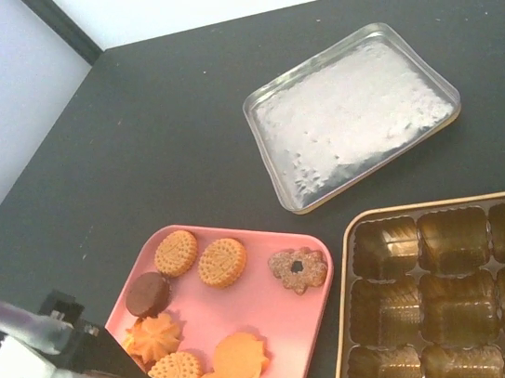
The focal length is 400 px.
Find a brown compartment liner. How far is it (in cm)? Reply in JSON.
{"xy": [410, 243], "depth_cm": 27.4}
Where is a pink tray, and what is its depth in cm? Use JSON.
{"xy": [254, 306], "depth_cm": 34.0}
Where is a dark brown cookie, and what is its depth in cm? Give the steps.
Position in the image: (144, 301)
Edges: (147, 272), (147, 316)
Span in pixels = 316 - 272 = 44 px
Physical span ≈ 4.3 cm
Depth = focal length * physical span / span in pixels = 400 * 4.3 / 44 = 39.1 cm
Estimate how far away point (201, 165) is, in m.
0.466
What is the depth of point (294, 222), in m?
0.370
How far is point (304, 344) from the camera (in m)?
0.305
